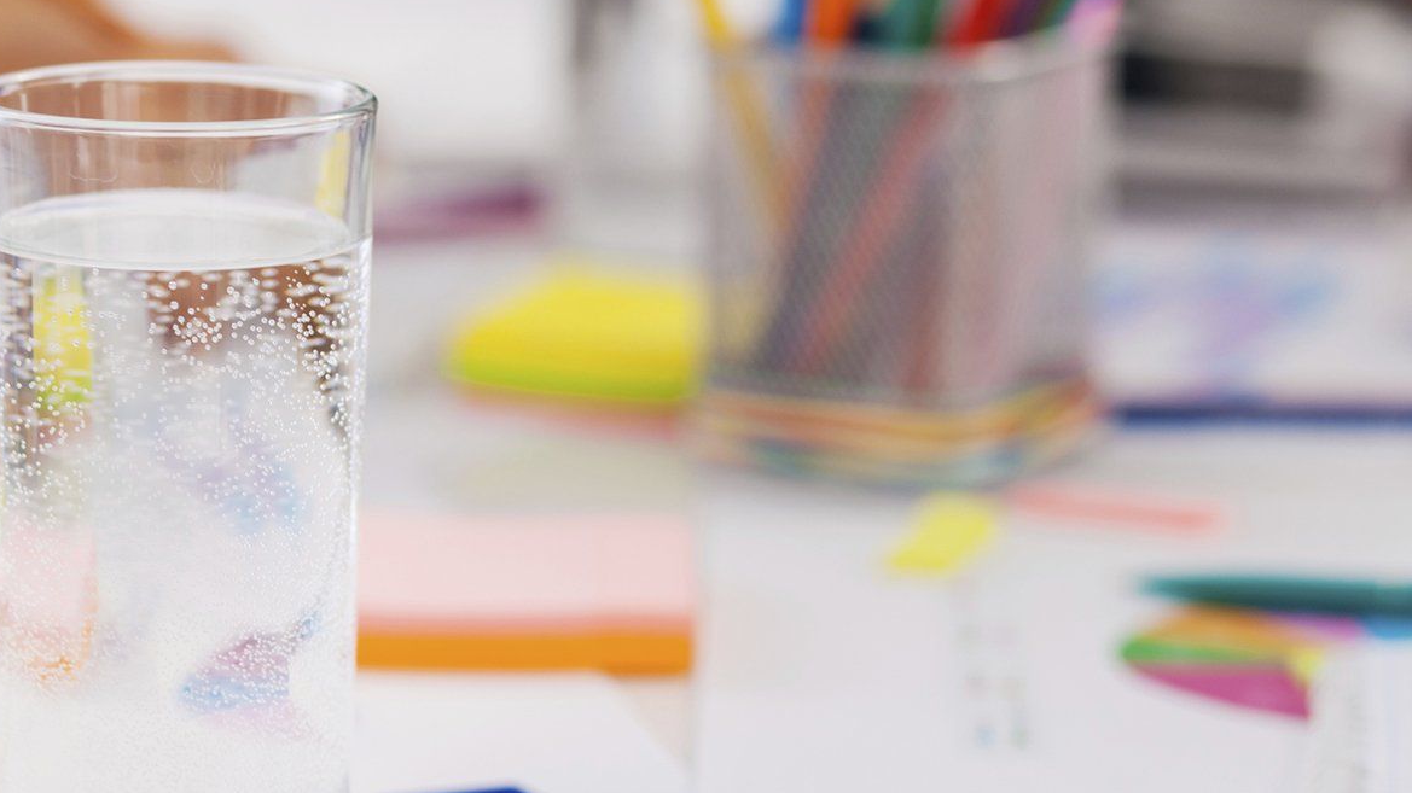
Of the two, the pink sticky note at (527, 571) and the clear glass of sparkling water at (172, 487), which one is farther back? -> pink sticky note
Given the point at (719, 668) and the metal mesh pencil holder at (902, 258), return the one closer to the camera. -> point at (719, 668)
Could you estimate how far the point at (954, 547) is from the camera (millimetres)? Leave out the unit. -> 697
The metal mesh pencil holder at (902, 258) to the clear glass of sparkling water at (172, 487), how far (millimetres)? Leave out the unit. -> 272
